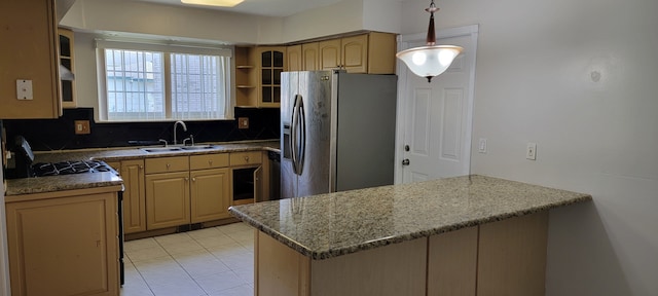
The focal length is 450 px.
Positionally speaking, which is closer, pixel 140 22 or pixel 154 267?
pixel 154 267

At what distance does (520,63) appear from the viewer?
2.90 m

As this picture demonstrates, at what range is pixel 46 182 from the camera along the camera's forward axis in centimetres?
270

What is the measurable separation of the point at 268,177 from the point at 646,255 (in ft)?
11.4

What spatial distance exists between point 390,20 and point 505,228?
2073 mm

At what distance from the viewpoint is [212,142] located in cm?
514

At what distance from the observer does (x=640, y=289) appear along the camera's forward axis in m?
2.45

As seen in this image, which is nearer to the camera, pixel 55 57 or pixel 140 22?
pixel 55 57

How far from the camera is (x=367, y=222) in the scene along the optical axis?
6.56 feet

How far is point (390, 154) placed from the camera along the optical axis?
158 inches

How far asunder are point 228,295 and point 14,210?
54.5 inches

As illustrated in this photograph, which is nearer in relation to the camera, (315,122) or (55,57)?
(55,57)

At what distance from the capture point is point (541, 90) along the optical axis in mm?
2799

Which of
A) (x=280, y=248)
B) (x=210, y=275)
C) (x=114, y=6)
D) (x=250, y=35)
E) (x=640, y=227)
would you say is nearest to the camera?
(x=280, y=248)

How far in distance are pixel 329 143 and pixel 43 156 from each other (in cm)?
257

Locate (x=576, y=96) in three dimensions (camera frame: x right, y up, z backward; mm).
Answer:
(1458, 306, -2637)

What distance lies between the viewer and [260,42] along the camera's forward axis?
4.90m

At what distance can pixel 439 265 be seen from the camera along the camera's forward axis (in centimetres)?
226

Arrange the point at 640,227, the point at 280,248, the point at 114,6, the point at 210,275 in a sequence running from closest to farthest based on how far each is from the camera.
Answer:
the point at 280,248 < the point at 640,227 < the point at 210,275 < the point at 114,6

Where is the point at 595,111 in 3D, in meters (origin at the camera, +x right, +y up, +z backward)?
(1.52, 0.21, -2.55)

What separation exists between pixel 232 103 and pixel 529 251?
3.64m

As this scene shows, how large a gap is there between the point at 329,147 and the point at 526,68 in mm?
1670

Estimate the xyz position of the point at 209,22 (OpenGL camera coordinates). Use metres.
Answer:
(-1.23, 1.29, -4.59)
